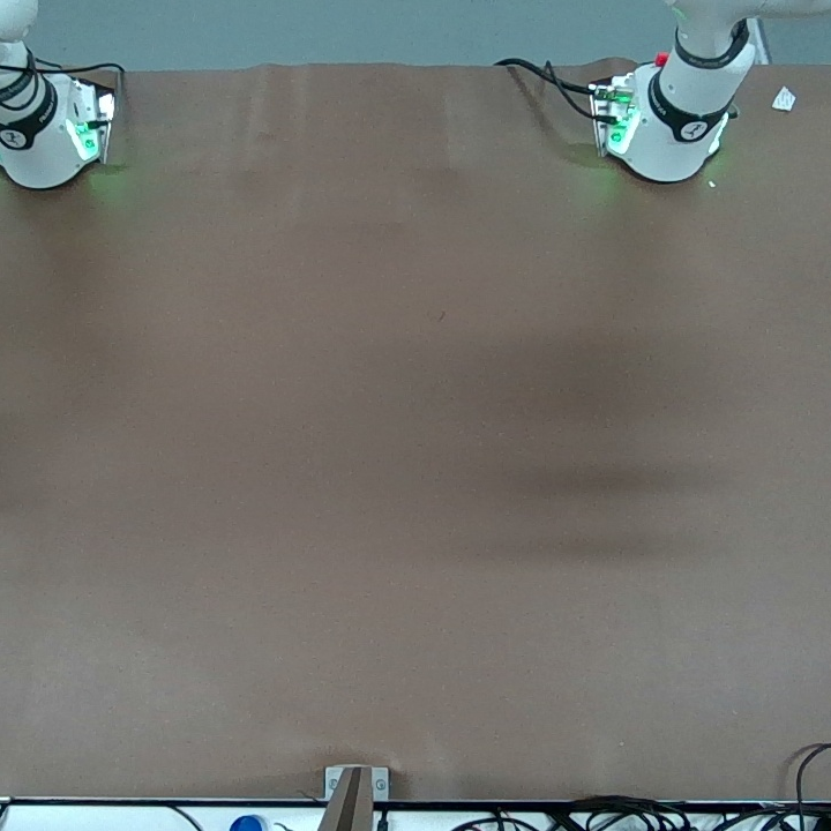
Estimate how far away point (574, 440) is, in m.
1.118
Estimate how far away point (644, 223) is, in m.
1.252
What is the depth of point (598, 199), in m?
1.267
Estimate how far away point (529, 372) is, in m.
1.160
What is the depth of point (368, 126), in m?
1.318
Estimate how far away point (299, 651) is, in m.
1.020
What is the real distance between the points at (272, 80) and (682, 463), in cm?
94.3
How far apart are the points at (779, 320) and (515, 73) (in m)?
0.622
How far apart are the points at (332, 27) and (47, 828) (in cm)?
237.0
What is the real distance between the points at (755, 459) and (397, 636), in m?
0.580
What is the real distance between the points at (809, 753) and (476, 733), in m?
0.421
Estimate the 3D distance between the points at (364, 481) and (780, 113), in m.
0.984
